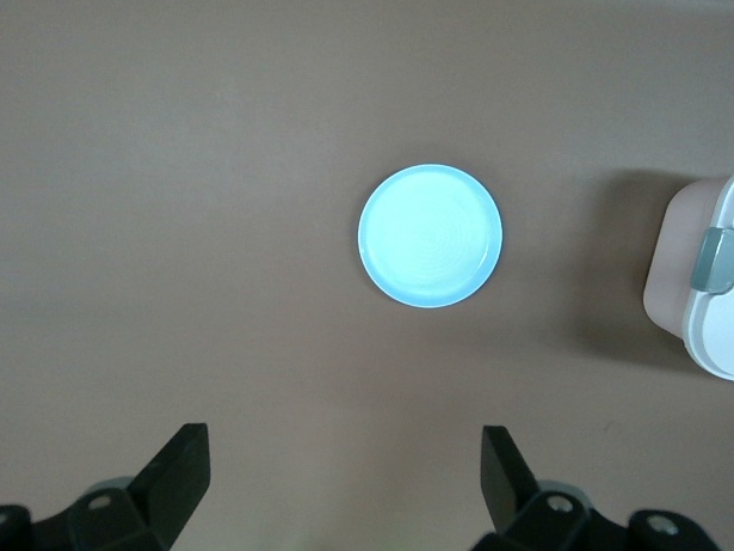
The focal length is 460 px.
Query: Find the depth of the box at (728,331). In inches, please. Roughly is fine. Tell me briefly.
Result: Estimated at 18 in.
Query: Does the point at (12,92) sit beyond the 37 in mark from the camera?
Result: no
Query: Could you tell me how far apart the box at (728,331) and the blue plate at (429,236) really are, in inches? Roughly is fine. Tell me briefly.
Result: The distance is about 13 in.
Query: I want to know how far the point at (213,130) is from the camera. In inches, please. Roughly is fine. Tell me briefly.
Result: The depth is 24 in.
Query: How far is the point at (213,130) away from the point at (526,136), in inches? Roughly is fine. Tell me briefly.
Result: 16 in or so.
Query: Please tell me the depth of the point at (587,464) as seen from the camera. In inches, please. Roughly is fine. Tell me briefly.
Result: 26 in.
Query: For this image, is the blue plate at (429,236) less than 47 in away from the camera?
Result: yes
